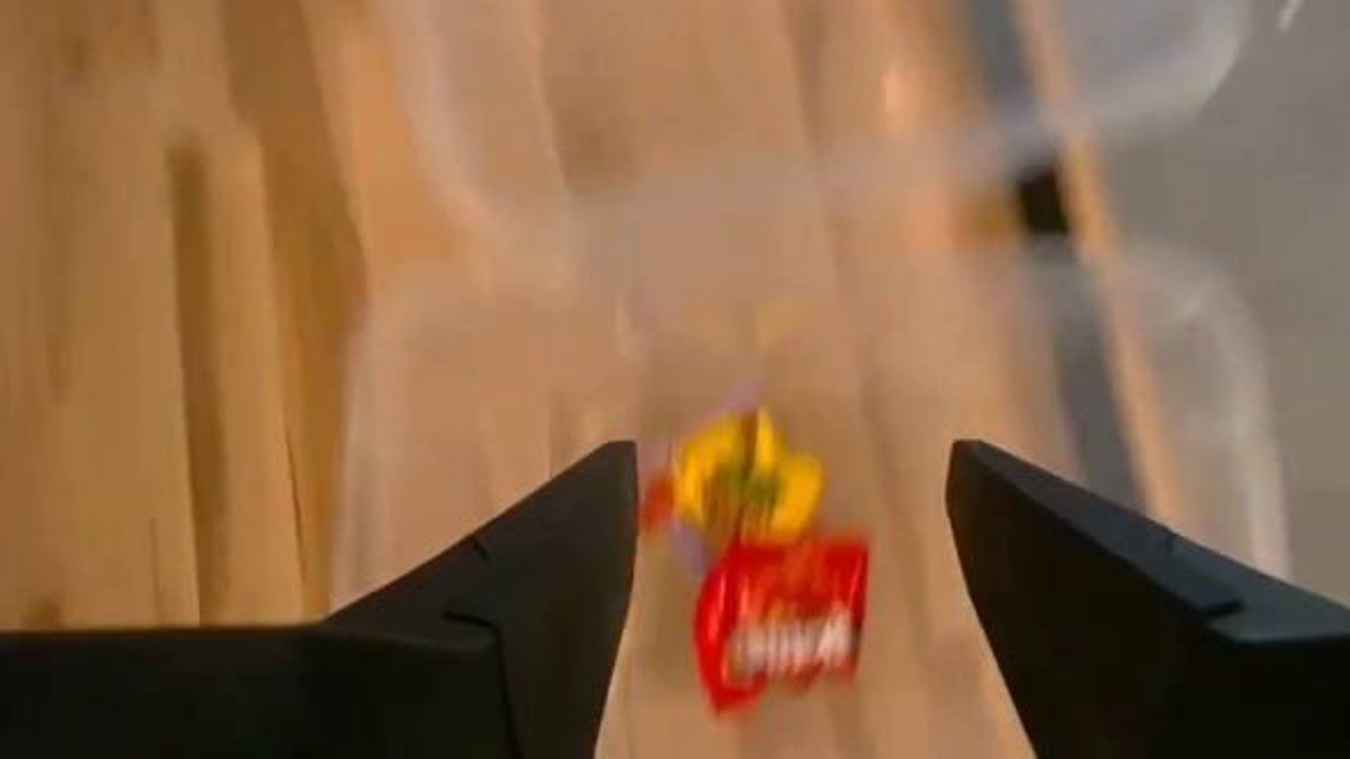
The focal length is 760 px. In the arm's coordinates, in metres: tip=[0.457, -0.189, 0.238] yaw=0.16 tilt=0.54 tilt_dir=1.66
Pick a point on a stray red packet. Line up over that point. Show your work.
Stray red packet: at (778, 623)
Where the gripper would land: (732, 478)
Offset right in the picture ≈ 0.021 m
Offset up in the picture ≈ -0.063 m
Picture right, in the arm's axes = (cos(yaw), sin(yaw)) = (cos(0.16), sin(0.16)) = (0.987, 0.159)
Picture up, in the arm's axes = (-sin(yaw), cos(yaw)) = (-0.159, 0.987)
Move = offset right * picture right + offset up * picture up = 0.021 * (0.987, 0.159) + (-0.063) * (-0.159, 0.987) = (0.031, -0.059) m
Target = tip + move = (0.457, -0.189) + (0.031, -0.059) = (0.488, -0.248) m
Length of the move = sqrt(0.031^2 + (-0.059)^2) = 0.067 m
Lined up already (within 0.02 m)? 0.067 >= 0.02, so no
